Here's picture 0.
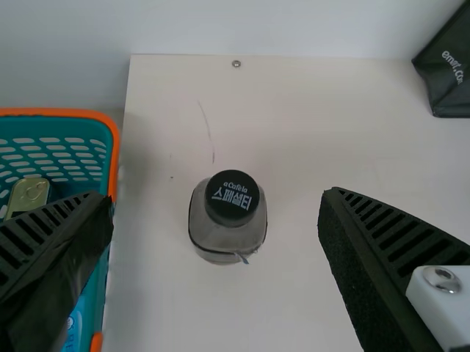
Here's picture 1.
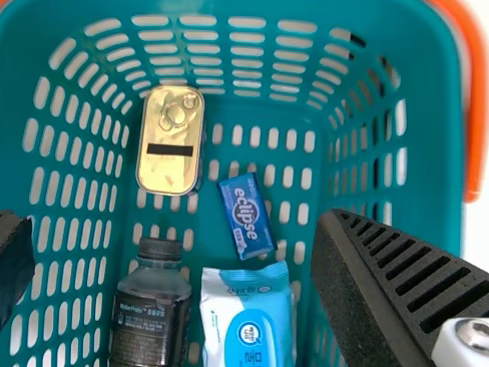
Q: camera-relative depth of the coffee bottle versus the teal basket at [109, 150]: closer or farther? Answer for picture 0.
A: closer
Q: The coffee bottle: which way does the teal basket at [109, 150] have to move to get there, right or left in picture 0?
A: right
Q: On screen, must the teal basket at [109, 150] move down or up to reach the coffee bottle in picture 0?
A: down
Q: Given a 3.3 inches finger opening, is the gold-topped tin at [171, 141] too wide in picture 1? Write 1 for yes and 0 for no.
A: 0
